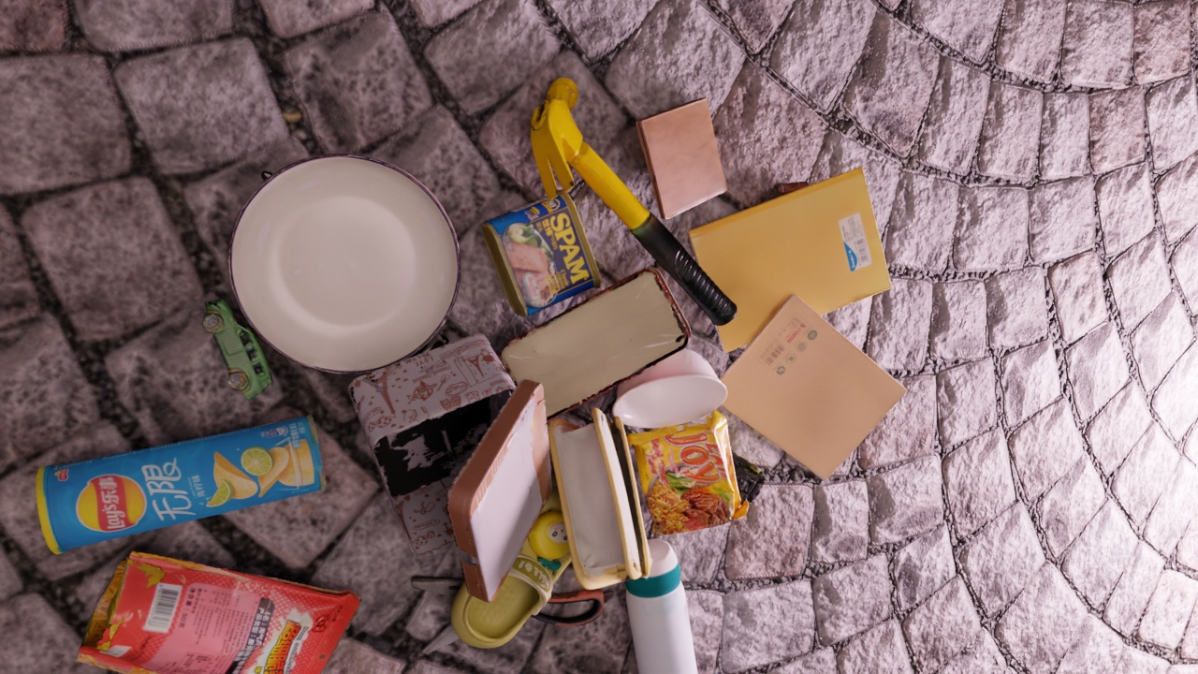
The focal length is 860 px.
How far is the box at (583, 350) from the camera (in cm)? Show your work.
Edge pixels: (516, 382), (672, 296)
Physical span parallel to the image plane ≈ 16.7 cm
Apparent span = sqrt((672 - 516)^2 + (382 - 296)^2) = 178 px
Distance from the camera = focal length * physical span / apparent span = 860 * 16.7 / 178 = 80.7 cm
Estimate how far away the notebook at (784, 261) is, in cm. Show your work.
Edge pixels: (700, 267), (871, 204)
Physical span parallel to the image plane ≈ 19.9 cm
Apparent span = sqrt((871 - 700)^2 + (267 - 204)^2) = 182 px
Distance from the camera = focal length * physical span / apparent span = 860 * 19.9 / 182 = 94.0 cm
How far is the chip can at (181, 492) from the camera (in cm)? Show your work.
Edge pixels: (38, 512), (321, 457)
Physical span parallel to the image plane ≈ 24.3 cm
Apparent span = sqrt((321 - 38)^2 + (512 - 457)^2) = 288 px
Distance from the camera = focal length * physical span / apparent span = 860 * 24.3 / 288 = 72.6 cm
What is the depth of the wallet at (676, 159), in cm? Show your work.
Edge pixels: (669, 110), (695, 206)
Physical span parallel to the image plane ≈ 10.1 cm
Apparent span = sqrt((695 - 669)^2 + (206 - 110)^2) = 99 px
Distance from the camera = focal length * physical span / apparent span = 860 * 10.1 / 99 = 87.7 cm
